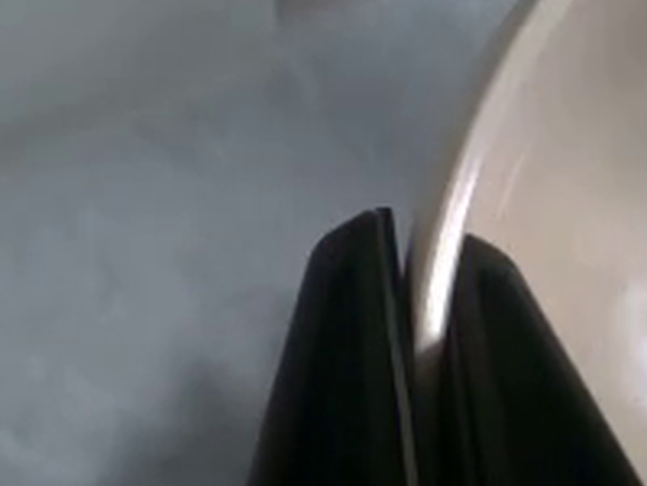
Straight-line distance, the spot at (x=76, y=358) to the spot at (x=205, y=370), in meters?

0.084m

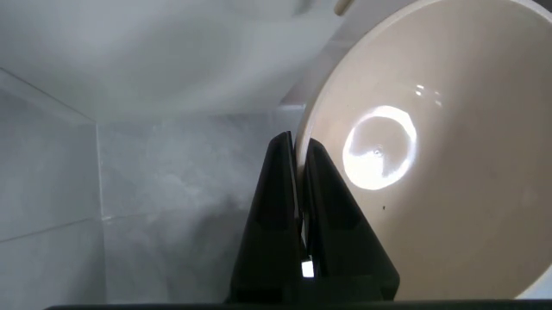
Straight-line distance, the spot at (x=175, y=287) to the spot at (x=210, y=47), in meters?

0.621m

